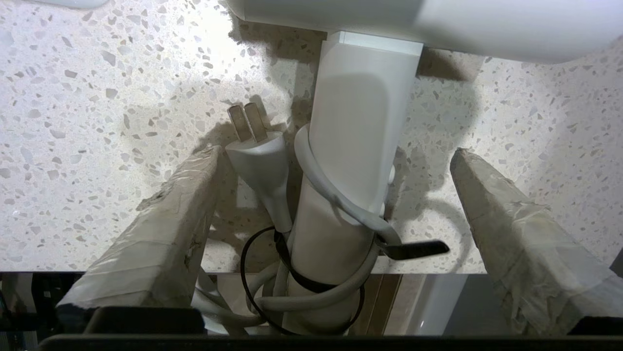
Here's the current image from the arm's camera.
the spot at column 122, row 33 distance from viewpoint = 113 mm
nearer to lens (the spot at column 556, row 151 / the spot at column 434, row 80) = the spot at column 434, row 80
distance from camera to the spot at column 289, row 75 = 129 mm
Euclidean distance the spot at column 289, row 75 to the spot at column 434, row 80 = 67 mm
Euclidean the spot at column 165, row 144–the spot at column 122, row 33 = 43 mm
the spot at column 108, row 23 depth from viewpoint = 111 mm
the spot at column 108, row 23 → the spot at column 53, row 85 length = 32 mm
